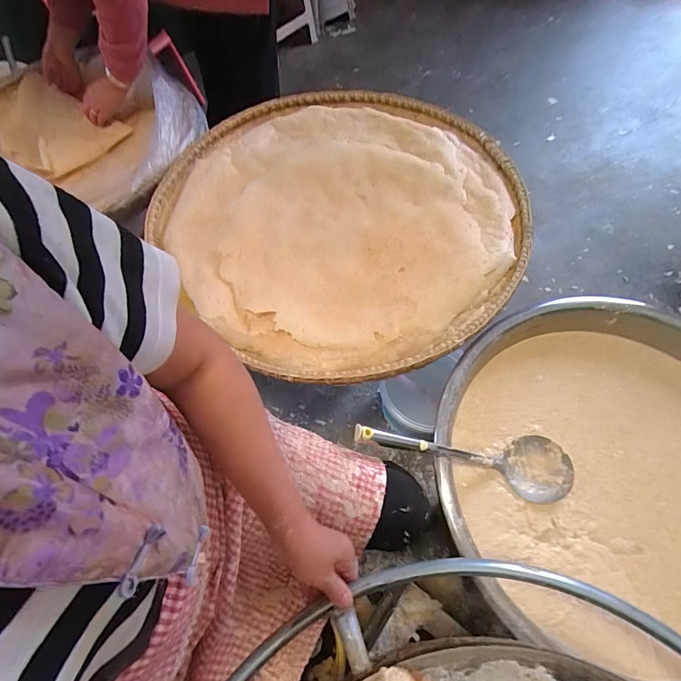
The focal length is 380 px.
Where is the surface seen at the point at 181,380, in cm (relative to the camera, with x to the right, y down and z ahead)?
(-15.7, 4.0, 37.8)

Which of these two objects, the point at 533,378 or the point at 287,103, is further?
the point at 287,103

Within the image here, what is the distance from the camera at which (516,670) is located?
1.190ft

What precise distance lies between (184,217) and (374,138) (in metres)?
0.48

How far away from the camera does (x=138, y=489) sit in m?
0.25

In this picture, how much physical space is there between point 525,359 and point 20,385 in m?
0.75

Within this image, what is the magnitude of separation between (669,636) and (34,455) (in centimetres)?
60.5

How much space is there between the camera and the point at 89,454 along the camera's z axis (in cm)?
22.2

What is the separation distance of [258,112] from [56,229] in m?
1.01

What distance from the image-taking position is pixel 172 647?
38.3 cm

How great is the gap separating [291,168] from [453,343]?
0.56m

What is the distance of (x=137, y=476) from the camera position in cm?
24.8

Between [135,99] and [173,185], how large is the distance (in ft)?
1.24

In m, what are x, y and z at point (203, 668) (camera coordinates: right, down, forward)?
(-0.169, 0.407, 0.476)

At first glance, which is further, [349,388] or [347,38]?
[347,38]

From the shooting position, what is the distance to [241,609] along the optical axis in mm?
510

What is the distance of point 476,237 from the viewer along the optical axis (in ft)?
2.48

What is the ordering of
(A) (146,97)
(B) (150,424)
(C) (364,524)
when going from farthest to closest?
(A) (146,97) → (C) (364,524) → (B) (150,424)

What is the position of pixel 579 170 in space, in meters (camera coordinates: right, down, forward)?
(0.815, -0.578, 1.308)

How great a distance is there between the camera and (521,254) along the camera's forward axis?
0.72 m

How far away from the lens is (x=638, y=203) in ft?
4.11

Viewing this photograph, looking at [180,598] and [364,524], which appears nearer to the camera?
[180,598]

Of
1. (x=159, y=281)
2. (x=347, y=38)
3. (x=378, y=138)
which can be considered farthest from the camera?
(x=347, y=38)
